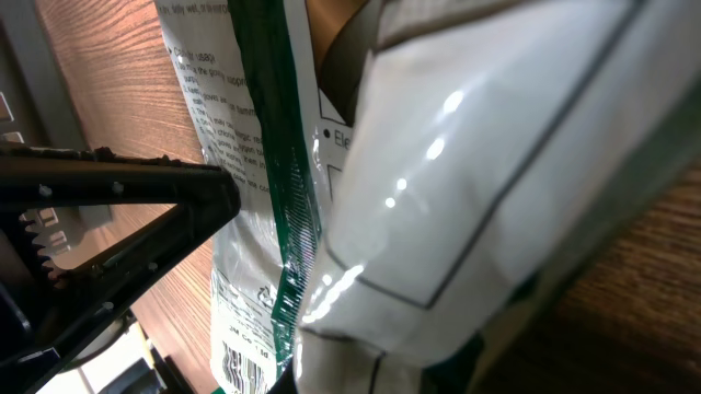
[INFO] depth reading for the surface at (380, 112): 6.7 cm
[INFO] camera-to-surface at (261, 145) distance: 10.3 cm
[INFO] camera depth of the surface at (41, 90): 33.4 cm
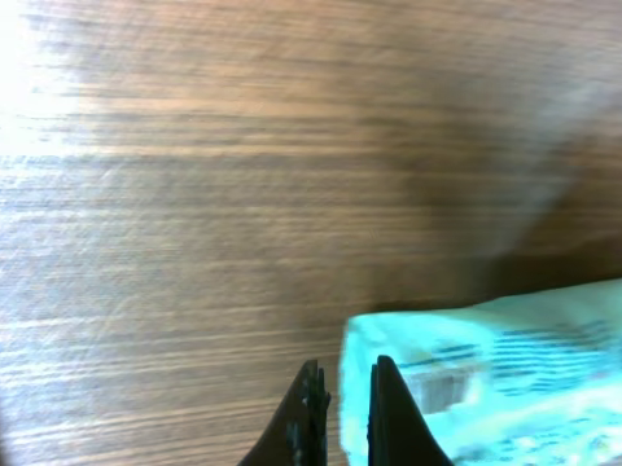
[INFO] depth reading for the surface at (491, 190): 13.1 cm
[INFO] camera-to-surface at (62, 153) distance: 11.1 cm
[INFO] camera depth of the surface at (160, 80): 10.9 cm
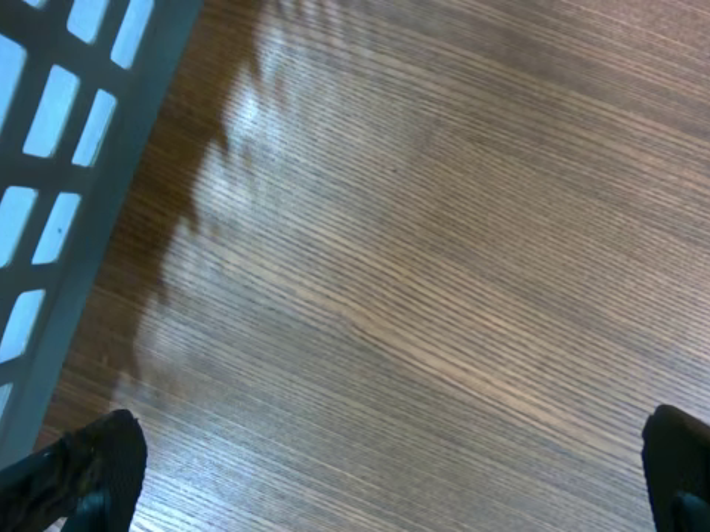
[INFO] depth reading for the surface at (271, 269): 21.8 cm
[INFO] camera-to-surface at (568, 272) distance: 20.0 cm
[INFO] camera depth of the surface at (286, 254): 21.7 cm
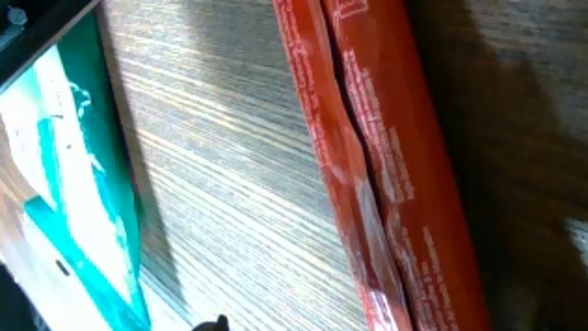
[INFO] depth reading for the surface at (497, 240): 9.3 cm
[INFO] camera-to-surface at (177, 45) distance: 16.5 cm
[INFO] camera depth of the surface at (516, 151): 8.4 cm
